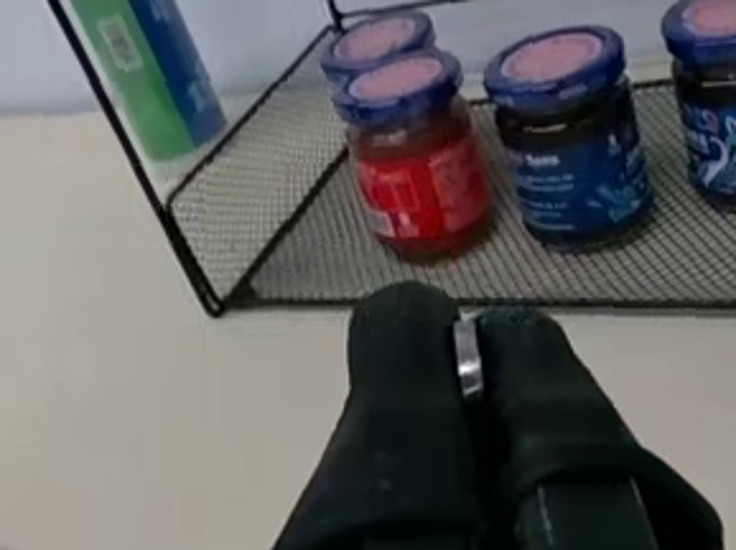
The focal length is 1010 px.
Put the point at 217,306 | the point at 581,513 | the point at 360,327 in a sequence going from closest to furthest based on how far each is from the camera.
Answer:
the point at 581,513, the point at 360,327, the point at 217,306

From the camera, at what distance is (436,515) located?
6.2 cm

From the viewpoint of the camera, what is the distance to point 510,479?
69 millimetres

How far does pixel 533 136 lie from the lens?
0.404m

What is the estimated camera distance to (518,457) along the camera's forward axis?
7.0 cm

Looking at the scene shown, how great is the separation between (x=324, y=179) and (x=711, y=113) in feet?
0.737

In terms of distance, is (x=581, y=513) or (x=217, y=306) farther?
(x=217, y=306)

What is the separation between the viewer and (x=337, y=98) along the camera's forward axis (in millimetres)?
442

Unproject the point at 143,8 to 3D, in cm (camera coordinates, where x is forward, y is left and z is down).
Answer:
(57.7, 12.9, -15.3)

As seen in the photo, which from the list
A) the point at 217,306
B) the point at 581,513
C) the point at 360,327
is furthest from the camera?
the point at 217,306

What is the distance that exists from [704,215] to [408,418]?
1.248 ft

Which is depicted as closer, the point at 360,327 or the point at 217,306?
the point at 360,327

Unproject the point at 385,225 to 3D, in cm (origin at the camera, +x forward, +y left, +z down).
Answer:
(45.8, -0.8, -2.2)

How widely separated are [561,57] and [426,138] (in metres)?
0.065

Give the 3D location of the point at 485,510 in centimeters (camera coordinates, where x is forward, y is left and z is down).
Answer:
(7.1, -0.8, 1.7)

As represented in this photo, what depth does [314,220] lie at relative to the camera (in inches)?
20.67

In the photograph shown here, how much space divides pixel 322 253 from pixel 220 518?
16.5 centimetres

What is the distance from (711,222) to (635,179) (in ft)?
0.126

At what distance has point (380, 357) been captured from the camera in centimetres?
8.6

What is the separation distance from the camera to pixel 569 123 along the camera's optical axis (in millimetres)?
395

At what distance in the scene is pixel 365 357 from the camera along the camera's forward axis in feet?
0.286

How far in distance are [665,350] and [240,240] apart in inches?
9.72
